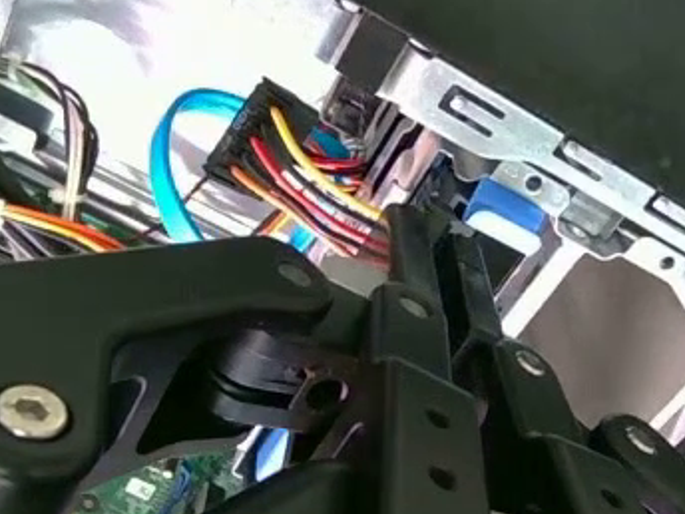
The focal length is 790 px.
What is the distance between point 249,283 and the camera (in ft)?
0.349

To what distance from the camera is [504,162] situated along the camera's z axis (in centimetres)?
16.2

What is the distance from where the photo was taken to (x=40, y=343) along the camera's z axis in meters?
0.079

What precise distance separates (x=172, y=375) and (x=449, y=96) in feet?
0.250

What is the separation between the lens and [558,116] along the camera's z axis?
143mm

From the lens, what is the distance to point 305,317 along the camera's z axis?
111 mm

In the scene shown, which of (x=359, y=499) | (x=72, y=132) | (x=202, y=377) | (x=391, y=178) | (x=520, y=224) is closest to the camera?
(x=359, y=499)

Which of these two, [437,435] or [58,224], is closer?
[437,435]

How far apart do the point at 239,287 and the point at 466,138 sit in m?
0.065

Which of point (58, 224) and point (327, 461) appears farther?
point (58, 224)

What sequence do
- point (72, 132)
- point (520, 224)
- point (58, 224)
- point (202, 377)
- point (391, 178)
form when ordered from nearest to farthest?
1. point (202, 377)
2. point (520, 224)
3. point (391, 178)
4. point (58, 224)
5. point (72, 132)

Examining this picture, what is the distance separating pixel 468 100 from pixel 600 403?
13.3 centimetres

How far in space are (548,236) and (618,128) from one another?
40 millimetres

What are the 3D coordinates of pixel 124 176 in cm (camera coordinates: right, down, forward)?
(-9.2, -3.4, 34.1)

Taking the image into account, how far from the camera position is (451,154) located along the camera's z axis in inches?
6.78

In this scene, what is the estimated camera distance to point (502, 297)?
0.603 ft

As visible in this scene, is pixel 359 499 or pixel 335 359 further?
pixel 335 359

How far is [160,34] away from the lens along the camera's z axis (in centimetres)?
31.2

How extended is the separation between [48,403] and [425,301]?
68mm

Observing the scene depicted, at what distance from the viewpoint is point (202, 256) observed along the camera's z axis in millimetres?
107

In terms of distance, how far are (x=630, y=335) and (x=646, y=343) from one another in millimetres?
18

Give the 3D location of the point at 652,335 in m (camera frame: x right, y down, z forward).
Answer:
(0.089, 0.023, 0.223)

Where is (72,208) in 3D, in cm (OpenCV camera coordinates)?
(-9.2, -1.6, 27.4)
